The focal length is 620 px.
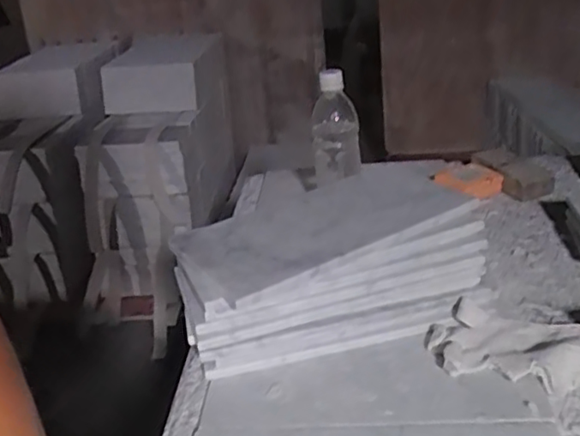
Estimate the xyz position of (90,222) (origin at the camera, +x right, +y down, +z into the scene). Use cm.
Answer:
(-58.3, 1.4, 183.3)

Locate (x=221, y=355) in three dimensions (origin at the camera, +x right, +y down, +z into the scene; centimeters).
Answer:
(-6.6, 13.3, 60.2)

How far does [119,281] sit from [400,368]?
145.5 centimetres

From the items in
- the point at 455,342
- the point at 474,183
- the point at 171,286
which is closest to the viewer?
the point at 455,342

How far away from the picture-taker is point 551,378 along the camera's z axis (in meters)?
0.546

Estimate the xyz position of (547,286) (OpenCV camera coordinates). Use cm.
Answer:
(29.7, 7.9, 70.9)

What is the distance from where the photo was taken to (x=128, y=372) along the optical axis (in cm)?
188.8

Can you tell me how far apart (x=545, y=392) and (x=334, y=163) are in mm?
425

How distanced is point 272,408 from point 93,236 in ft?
4.580

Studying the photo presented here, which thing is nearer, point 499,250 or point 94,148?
point 499,250

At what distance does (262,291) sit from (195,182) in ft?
5.083

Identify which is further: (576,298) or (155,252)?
(155,252)

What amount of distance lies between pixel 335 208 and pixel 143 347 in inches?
52.40

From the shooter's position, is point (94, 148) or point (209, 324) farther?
point (94, 148)

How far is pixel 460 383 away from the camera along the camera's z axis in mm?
562

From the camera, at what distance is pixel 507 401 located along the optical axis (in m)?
0.531

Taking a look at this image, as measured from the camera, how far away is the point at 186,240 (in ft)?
2.222

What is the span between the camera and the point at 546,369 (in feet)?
1.792

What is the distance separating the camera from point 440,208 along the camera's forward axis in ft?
2.130

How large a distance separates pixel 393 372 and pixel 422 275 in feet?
0.365

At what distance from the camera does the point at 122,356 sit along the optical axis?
1.896m

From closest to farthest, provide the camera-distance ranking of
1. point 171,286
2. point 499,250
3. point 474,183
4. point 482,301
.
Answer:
point 482,301
point 499,250
point 474,183
point 171,286

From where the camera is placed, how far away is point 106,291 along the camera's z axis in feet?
6.215
